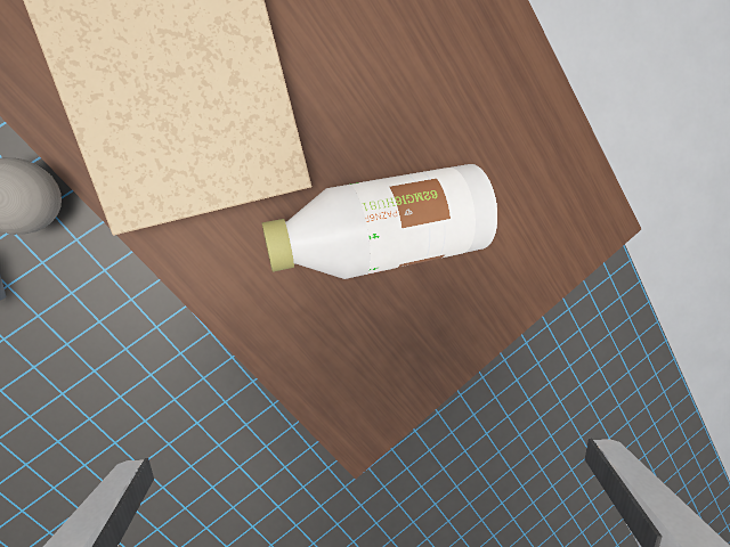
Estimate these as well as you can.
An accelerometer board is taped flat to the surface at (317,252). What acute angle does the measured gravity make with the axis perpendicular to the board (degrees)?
34
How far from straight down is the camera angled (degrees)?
19
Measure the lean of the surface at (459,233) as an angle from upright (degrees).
69
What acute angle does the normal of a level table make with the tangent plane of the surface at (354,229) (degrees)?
81
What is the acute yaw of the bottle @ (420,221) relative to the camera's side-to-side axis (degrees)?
9
